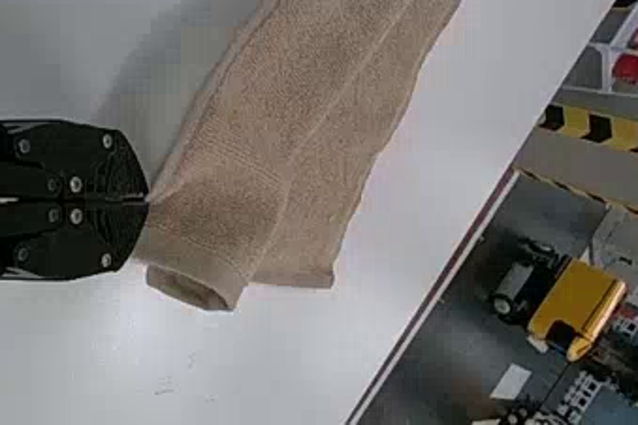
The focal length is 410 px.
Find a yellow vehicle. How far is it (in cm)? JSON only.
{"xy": [556, 296], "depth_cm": 330.7}
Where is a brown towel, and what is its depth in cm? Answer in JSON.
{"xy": [294, 117], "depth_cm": 27.3}
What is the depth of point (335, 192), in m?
0.342
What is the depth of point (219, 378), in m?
0.338
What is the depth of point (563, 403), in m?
11.753
